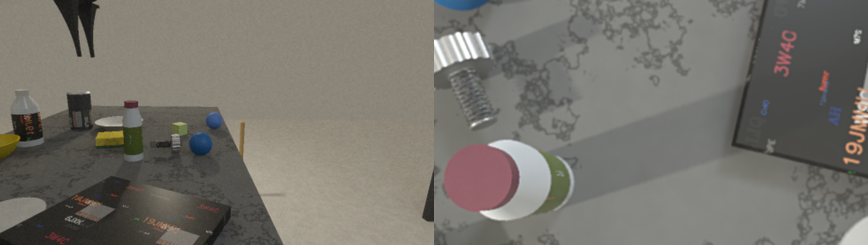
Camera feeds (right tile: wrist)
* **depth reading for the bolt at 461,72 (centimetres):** 32.7
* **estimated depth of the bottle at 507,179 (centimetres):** 21.6
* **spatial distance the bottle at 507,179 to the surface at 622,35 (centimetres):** 17.8
